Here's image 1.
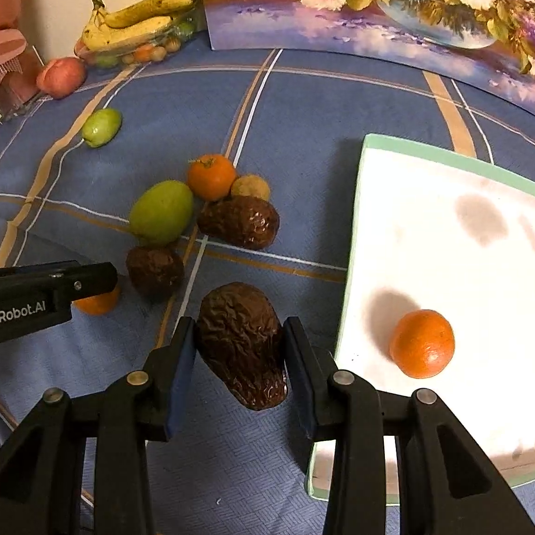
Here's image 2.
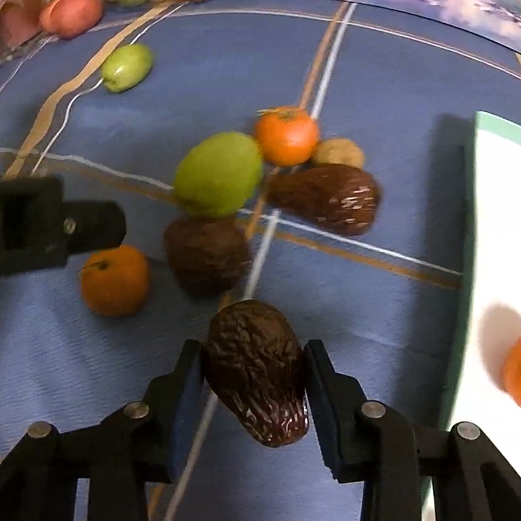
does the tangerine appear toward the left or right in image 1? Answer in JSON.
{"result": "right"}
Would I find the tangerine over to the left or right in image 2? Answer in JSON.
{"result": "left"}
